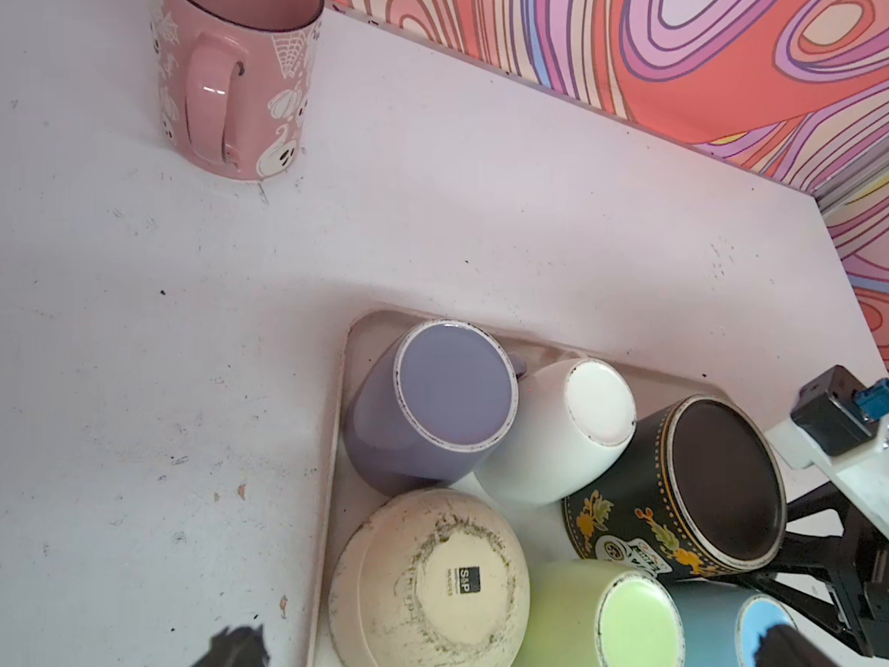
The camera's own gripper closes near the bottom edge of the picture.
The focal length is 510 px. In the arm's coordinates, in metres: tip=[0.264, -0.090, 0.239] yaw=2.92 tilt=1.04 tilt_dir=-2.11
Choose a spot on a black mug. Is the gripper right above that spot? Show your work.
Black mug: at (681, 511)
Going straight down, the gripper lands at: (306, 663)
Offset right in the picture ≈ 0.172 m
Offset up in the picture ≈ 0.069 m
Picture right, in the arm's axes = (cos(yaw), sin(yaw)) = (cos(2.92), sin(2.92)) = (-0.976, 0.220)
Picture up, in the arm's axes = (-sin(yaw), cos(yaw)) = (-0.220, -0.976)
Move = offset right × picture right + offset up × picture up = 0.172 × (-0.976, 0.220) + 0.069 × (-0.220, -0.976) = (-0.183, -0.030) m
Target = tip + move = (0.264, -0.090) + (-0.183, -0.030) = (0.081, -0.120) m
Length of the move = √((-0.183)² + (-0.030)²) = 0.185 m
Lined up (within 0.02 m)? 0.185 ≥ 0.02, so no
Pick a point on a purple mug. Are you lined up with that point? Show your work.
Purple mug: at (433, 409)
Going straight down, the gripper lands at: (306, 663)
Offset right in the picture ≈ 0.031 m
Offset up in the picture ≈ 0.108 m
Picture right, in the arm's axes = (cos(yaw), sin(yaw)) = (cos(2.92), sin(2.92)) = (-0.976, 0.220)
Picture up, in the arm's axes = (-sin(yaw), cos(yaw)) = (-0.220, -0.976)
Move = offset right × picture right + offset up × picture up = 0.031 × (-0.976, 0.220) + 0.108 × (-0.220, -0.976) = (-0.054, -0.099) m
Target = tip + move = (0.264, -0.090) + (-0.054, -0.099) = (0.210, -0.189) m
Length of the move = √((-0.054)² + (-0.099)²) = 0.113 m
Lined up (within 0.02 m)? 0.113 ≥ 0.02, so no
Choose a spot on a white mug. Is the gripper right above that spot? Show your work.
White mug: at (564, 441)
Going straight down, the gripper lands at: (306, 663)
Offset right in the picture ≈ 0.110 m
Offset up in the picture ≈ 0.105 m
Picture right, in the arm's axes = (cos(yaw), sin(yaw)) = (cos(2.92), sin(2.92)) = (-0.976, 0.220)
Picture up, in the arm's axes = (-sin(yaw), cos(yaw)) = (-0.220, -0.976)
Move = offset right × picture right + offset up × picture up = 0.110 × (-0.976, 0.220) + 0.105 × (-0.220, -0.976) = (-0.130, -0.078) m
Target = tip + move = (0.264, -0.090) + (-0.130, -0.078) = (0.134, -0.168) m
Length of the move = √((-0.130)² + (-0.078)²) = 0.152 m
Lined up (within 0.02 m)? 0.152 ≥ 0.02, so no
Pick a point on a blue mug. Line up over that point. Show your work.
Blue mug: at (727, 615)
Going straight down, the gripper lands at: (306, 663)
Offset right in the picture ≈ 0.211 m
Offset up in the picture ≈ 0.022 m
Picture right, in the arm's axes = (cos(yaw), sin(yaw)) = (cos(2.92), sin(2.92)) = (-0.976, 0.220)
Picture up, in the arm's axes = (-sin(yaw), cos(yaw)) = (-0.220, -0.976)
Move = offset right × picture right + offset up × picture up = 0.211 × (-0.976, 0.220) + 0.022 × (-0.220, -0.976) = (-0.211, 0.025) m
Target = tip + move = (0.264, -0.090) + (-0.211, 0.025) = (0.053, -0.065) m
Length of the move = √((-0.211)² + 0.025²) = 0.212 m
Lined up to begin with (within 0.02 m)? 0.212 ≥ 0.02, so no
